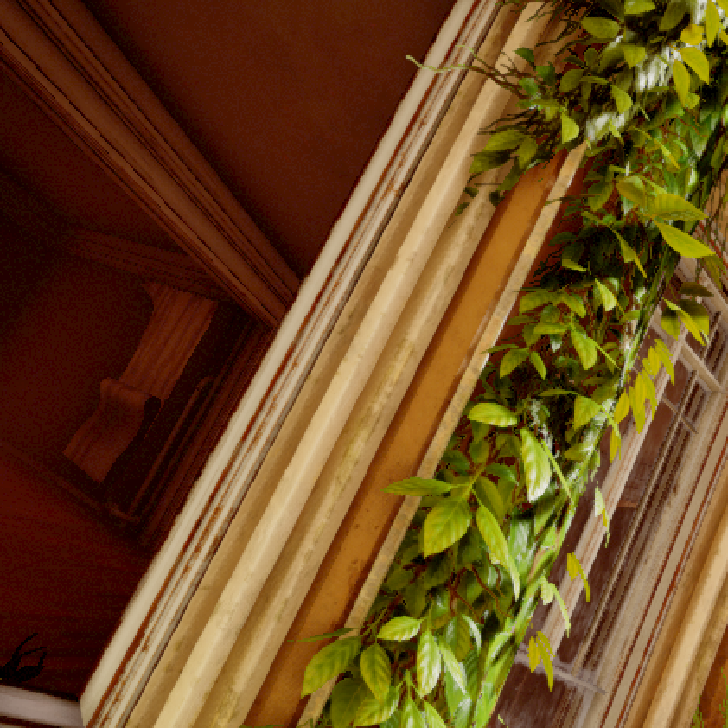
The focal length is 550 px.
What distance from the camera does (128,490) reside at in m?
7.01

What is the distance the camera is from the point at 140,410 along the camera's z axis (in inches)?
284

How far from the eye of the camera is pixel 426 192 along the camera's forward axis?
170cm

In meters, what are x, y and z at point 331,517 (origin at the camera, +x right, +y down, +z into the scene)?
(-0.09, 0.39, 1.37)

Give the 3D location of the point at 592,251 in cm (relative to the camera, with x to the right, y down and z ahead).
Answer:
(63, -30, 161)

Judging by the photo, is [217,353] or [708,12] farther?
[217,353]

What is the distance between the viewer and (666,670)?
2492mm

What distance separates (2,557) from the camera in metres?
3.76

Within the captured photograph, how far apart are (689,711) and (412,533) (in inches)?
81.4

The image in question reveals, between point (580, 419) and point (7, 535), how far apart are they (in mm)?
4724

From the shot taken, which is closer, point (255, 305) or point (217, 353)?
point (255, 305)

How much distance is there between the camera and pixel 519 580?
1.31m

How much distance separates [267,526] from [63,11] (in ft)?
14.7

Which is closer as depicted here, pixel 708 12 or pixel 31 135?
pixel 708 12

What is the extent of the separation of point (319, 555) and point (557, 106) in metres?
1.31

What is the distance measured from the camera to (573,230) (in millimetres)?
1686

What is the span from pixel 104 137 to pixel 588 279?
4423mm

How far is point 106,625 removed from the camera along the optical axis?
3.50 metres

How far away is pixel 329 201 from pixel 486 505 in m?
4.27

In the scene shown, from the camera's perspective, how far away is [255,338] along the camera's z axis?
279 inches

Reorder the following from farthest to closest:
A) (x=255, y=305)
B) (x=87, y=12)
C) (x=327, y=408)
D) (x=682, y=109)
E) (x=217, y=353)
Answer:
(x=217, y=353) > (x=255, y=305) > (x=87, y=12) > (x=682, y=109) > (x=327, y=408)

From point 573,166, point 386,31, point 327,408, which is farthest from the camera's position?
point 386,31

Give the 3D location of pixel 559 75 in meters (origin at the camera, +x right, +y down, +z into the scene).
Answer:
(0.53, -0.77, 1.63)
